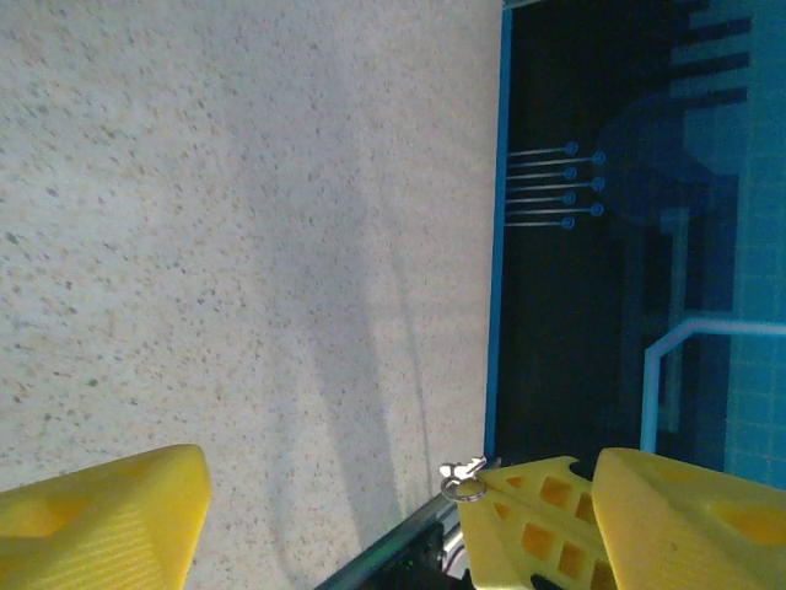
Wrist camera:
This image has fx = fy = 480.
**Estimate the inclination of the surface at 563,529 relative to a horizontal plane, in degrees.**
69°.

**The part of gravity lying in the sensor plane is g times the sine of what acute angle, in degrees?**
59°.

